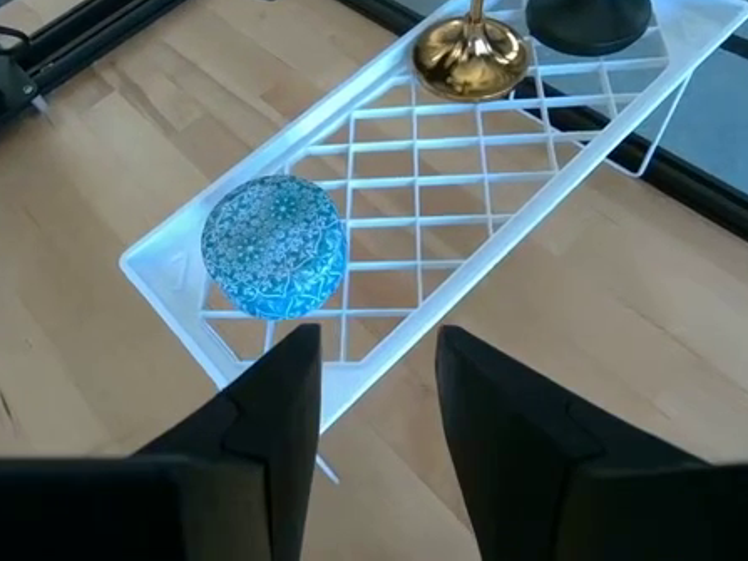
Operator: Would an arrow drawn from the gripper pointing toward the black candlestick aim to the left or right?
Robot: right
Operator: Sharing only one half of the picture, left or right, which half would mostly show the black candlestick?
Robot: right
